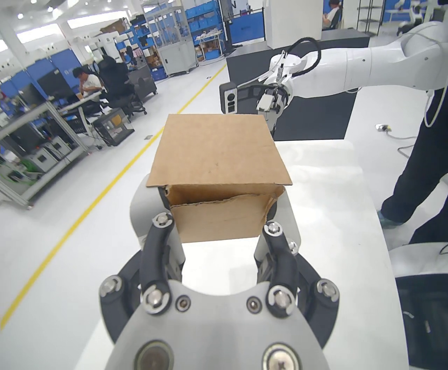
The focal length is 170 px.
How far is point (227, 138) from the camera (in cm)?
11.9
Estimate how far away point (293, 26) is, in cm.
78.8
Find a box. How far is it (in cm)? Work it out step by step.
Position in the image: (221, 171)
Edge pixels: (148, 178), (289, 178)
Apparent span = 289 - 148 = 141 px
True span ~ 8.5 cm
Distance from the camera = focal length * true span / apparent span = 170 * 8.5 / 141 = 10.2 cm
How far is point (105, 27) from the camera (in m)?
5.036
